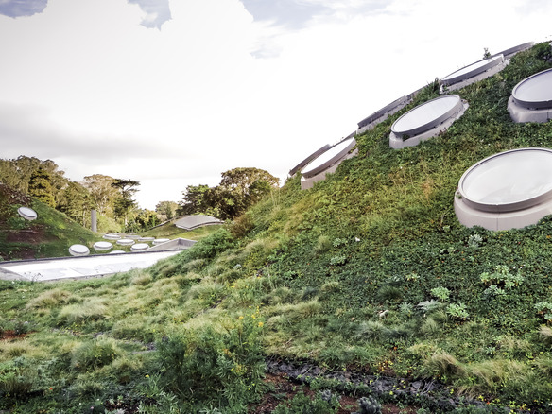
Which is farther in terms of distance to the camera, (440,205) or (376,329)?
(440,205)

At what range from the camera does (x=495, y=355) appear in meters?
4.04

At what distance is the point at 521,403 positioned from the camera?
10.7ft

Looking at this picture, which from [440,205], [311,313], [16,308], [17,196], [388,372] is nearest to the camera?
[388,372]

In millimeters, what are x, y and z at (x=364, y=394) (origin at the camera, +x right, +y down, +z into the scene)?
(1074, 2263, 3978)

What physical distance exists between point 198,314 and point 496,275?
21.3ft

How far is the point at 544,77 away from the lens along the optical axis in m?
9.62

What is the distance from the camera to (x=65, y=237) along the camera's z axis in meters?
28.7

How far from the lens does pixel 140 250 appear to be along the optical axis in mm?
30027

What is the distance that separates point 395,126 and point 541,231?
726 centimetres

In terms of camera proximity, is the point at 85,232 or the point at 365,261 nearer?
the point at 365,261

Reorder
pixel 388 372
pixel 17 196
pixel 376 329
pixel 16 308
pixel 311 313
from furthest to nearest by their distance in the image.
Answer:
pixel 17 196, pixel 16 308, pixel 311 313, pixel 376 329, pixel 388 372

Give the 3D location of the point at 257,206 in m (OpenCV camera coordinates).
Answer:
(-0.83, -0.02, 15.87)

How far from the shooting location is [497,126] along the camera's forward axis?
370 inches

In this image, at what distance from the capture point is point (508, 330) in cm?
441

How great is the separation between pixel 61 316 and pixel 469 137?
13228 millimetres

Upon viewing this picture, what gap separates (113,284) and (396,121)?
13250 millimetres

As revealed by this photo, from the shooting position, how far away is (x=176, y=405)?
410cm

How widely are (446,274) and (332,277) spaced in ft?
7.94

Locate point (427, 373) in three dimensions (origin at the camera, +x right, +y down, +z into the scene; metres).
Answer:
(1.87, 2.05, 4.01)

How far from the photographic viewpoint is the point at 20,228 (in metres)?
27.4

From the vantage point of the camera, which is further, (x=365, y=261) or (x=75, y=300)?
(x=75, y=300)

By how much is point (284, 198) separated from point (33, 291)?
37.6ft
